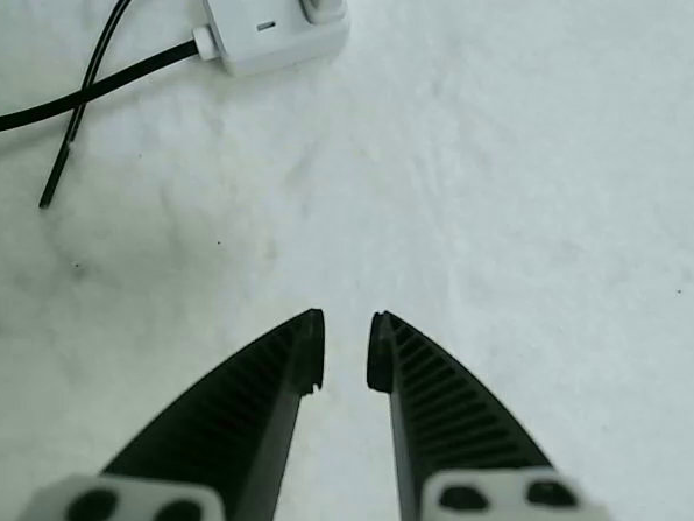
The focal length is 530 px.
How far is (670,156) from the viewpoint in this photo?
21.2 cm

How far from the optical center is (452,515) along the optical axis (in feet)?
0.24

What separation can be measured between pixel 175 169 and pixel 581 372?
18.0 centimetres

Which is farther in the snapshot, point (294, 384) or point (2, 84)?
point (2, 84)

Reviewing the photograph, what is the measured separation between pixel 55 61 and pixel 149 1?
0.141 ft

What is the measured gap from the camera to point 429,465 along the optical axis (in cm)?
8.6

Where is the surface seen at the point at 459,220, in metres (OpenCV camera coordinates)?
(0.045, -0.016, 0.210)

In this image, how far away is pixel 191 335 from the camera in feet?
0.69

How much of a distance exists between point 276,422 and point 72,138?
6.28 inches

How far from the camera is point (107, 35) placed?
0.20m

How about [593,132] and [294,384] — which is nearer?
[294,384]

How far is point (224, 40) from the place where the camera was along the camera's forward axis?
0.19 metres

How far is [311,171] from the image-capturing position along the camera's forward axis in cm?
20.8

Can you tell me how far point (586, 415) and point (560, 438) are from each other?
0.54 inches

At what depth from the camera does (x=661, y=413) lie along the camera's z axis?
0.21 meters

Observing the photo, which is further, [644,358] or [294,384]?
[644,358]

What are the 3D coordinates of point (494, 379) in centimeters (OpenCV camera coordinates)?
(5.9, 4.7, 21.2)

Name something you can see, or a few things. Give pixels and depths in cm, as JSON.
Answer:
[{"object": "white socket", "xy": [273, 22], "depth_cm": 18.7}]
